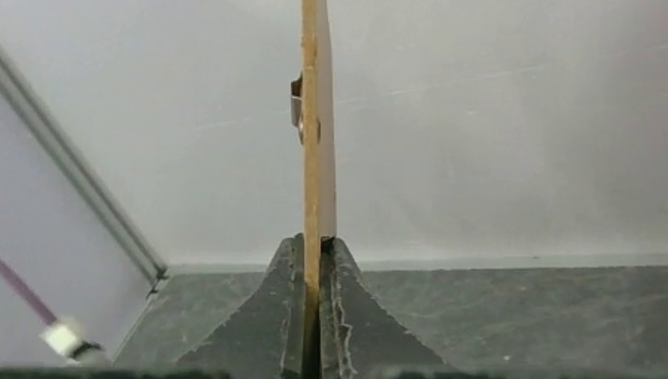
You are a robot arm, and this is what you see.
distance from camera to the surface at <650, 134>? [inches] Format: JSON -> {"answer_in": 24.1}
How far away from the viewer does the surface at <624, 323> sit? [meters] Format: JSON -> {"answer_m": 0.633}
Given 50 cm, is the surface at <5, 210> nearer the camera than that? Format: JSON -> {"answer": false}
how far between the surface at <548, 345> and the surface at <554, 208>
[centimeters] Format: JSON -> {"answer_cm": 15.1}
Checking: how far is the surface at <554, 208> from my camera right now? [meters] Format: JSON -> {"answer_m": 0.708}
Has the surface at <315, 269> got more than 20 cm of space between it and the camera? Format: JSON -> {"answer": false}
